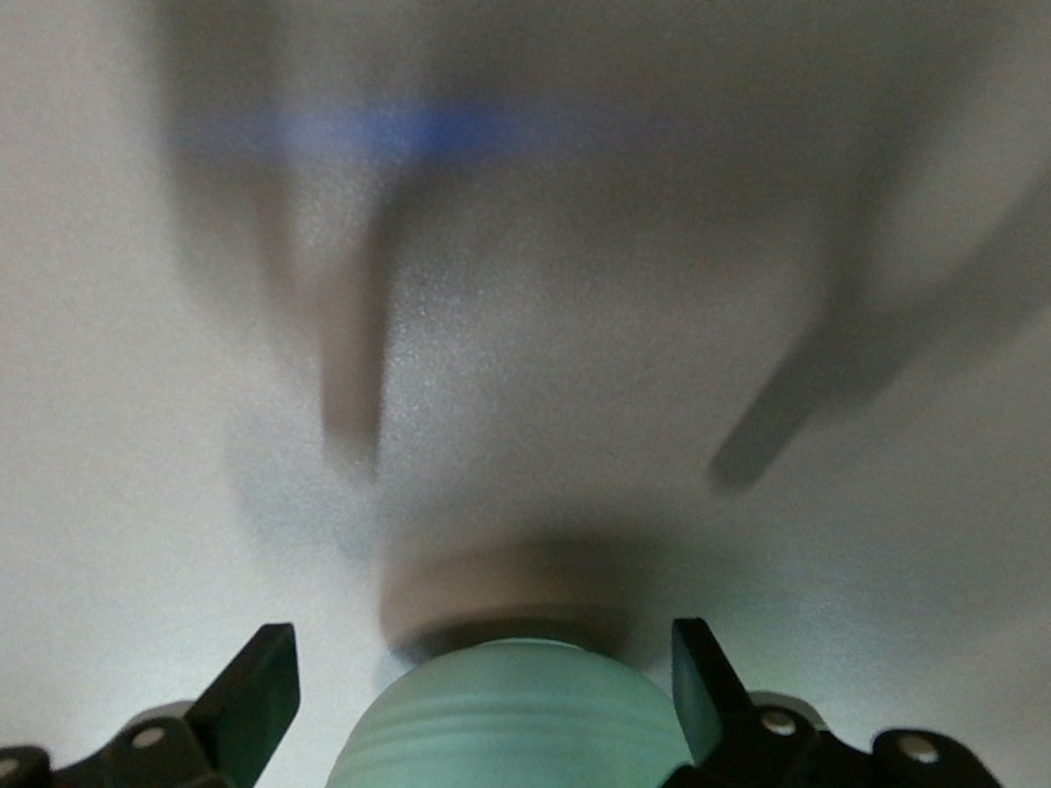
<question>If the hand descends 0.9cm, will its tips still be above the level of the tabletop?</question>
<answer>yes</answer>
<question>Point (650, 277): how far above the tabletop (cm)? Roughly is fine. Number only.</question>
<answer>0</answer>
